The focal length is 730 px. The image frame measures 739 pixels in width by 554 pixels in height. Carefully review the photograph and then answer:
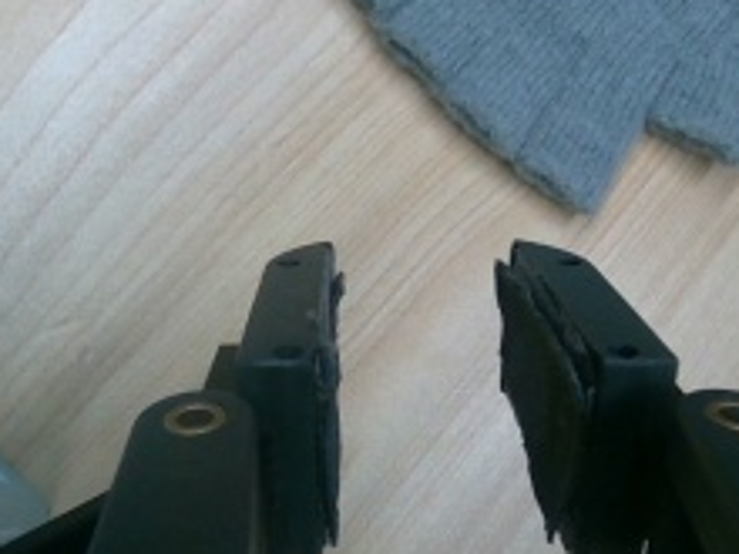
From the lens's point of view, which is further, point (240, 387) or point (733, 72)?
point (733, 72)

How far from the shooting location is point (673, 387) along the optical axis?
0.079 m

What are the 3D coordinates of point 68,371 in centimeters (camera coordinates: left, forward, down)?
(6.4, 15.4, 2.0)

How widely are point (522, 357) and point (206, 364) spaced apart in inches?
3.26

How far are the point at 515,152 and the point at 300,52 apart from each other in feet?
0.193

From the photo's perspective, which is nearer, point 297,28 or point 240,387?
point 240,387

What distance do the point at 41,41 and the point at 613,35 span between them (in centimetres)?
14.3

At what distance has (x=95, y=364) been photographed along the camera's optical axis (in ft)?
0.509

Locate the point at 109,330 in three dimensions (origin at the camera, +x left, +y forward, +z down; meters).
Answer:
(0.056, 0.158, 0.012)

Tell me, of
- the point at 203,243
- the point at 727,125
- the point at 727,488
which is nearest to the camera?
the point at 727,488

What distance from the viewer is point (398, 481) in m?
0.163

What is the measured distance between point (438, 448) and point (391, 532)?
0.85 inches

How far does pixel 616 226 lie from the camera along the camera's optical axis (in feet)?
0.628

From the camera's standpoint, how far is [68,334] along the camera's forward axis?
156mm

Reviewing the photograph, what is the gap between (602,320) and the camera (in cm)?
8.7

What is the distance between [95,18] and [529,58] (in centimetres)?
10.7

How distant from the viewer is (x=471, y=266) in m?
0.180

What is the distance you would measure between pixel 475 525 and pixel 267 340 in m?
0.101

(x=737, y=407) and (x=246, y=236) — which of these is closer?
(x=737, y=407)

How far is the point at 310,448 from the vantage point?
0.080m

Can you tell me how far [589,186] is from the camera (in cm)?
18.6

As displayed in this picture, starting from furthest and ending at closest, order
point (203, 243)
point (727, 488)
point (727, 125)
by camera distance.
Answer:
point (727, 125) → point (203, 243) → point (727, 488)

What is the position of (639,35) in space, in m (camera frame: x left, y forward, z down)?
(-0.073, 0.200, -0.065)
